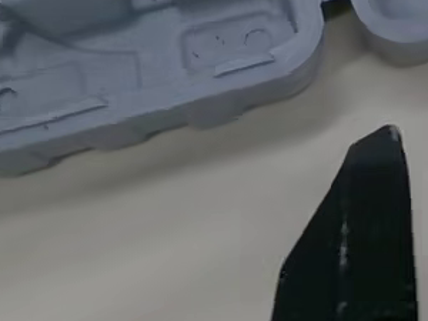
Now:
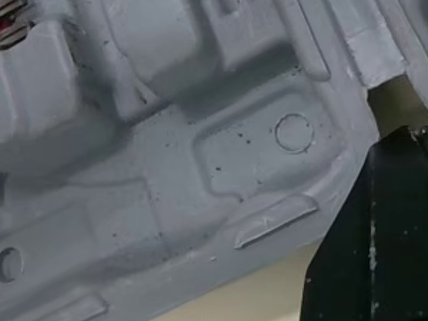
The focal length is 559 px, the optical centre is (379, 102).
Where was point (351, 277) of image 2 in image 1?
on the gripper
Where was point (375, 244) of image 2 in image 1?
on the gripper
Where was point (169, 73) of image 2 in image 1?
moved
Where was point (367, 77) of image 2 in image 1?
moved
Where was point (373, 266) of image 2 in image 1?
on the gripper
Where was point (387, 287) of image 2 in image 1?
on the gripper
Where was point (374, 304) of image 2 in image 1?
on the gripper
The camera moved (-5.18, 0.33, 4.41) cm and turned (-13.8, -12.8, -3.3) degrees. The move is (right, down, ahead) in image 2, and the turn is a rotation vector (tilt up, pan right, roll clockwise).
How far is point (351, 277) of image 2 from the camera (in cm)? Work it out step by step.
Same point in image 1: it moves with the camera, so can't triangulate
Estimated depth ~ 6.3 cm
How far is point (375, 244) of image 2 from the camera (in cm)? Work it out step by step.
Same point in image 1: it moves with the camera, so can't triangulate
Estimated depth ~ 6.5 cm
